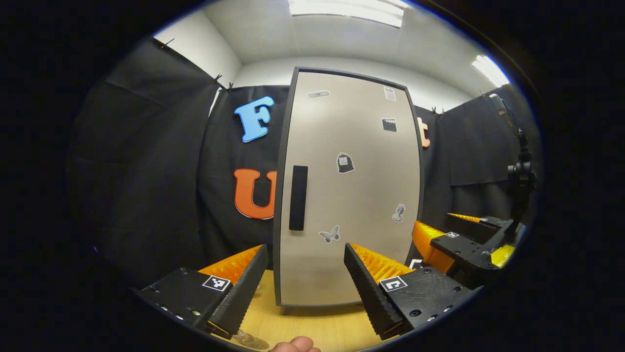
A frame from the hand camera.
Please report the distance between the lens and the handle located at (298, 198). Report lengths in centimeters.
About 27.2 centimeters.

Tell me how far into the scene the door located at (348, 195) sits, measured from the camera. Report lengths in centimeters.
About 30.1 centimeters.

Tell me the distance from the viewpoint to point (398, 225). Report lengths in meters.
About 0.299 meters.

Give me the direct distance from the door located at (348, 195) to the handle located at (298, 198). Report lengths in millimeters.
About 101 millimeters.

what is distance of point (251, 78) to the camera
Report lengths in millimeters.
About 882 millimeters.

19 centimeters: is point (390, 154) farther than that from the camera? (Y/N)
Y.

